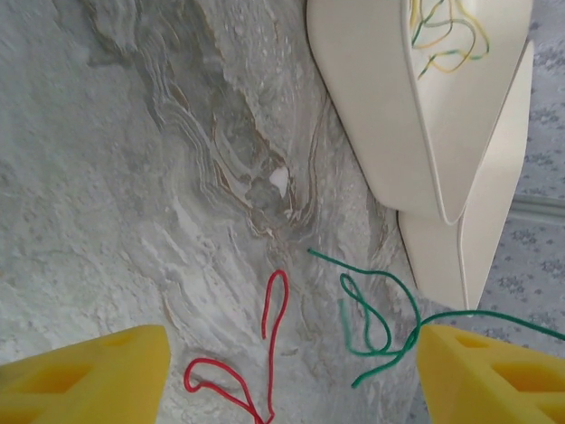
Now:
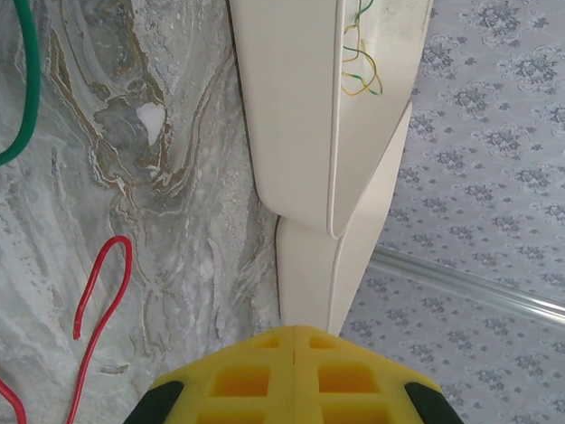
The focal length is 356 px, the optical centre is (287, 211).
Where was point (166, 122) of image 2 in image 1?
[290, 176]
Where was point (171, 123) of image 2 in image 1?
[293, 175]
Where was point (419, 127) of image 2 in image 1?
[548, 62]
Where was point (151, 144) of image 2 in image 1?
[283, 196]
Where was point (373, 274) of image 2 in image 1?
[518, 225]
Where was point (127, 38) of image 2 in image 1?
[254, 136]
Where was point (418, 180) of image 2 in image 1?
[557, 119]
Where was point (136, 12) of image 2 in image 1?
[255, 115]
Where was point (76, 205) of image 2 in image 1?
[246, 255]
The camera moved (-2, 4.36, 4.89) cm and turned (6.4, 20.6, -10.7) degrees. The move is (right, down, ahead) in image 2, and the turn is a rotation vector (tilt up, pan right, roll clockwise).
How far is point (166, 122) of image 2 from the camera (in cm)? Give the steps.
Match in image 1: (290, 176)
Lens distortion: small
With the camera's turn undone = (290, 176) rotated by (-6.4, -20.6, 10.7) degrees = (161, 204)
Shift in y = 204 - 122 = 82 px
Pixels from centre = 204 - 211 = -7 px
Depth = (focal length * move down - pixels from centre * move ahead) / shift = (356 * 4.36 - (-7) * 4.89) / 82 = (1552.16 - (-34.23)) / 82 = 1586.39 / 82 = 19.3 cm
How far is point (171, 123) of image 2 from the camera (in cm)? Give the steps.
Match in image 1: (293, 175)
Lens distortion: small
With the camera's turn undone = (293, 175) rotated by (-6.4, -20.6, 10.7) degrees = (164, 204)
Shift in y = 204 - 123 = 81 px
Pixels from centre = 204 - 211 = -7 px
Depth = (focal length * move down - pixels from centre * move ahead) / shift = (356 * 4.36 - (-7) * 4.89) / 81 = (1552.16 - (-34.23)) / 81 = 1586.39 / 81 = 19.6 cm
